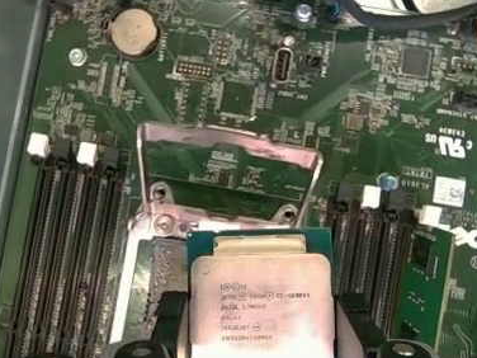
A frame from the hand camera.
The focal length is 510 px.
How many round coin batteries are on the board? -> There is one coin battery.
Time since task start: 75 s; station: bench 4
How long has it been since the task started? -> 75 seconds
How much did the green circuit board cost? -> I can't tell the board's price from the photo.
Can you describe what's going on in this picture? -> A processor is being held by a gripper over a green computer motherboard, which has an open metal socket frame, memory slots on both sides and a coin battery near the top.
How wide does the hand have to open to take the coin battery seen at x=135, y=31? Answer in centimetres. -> 2.3
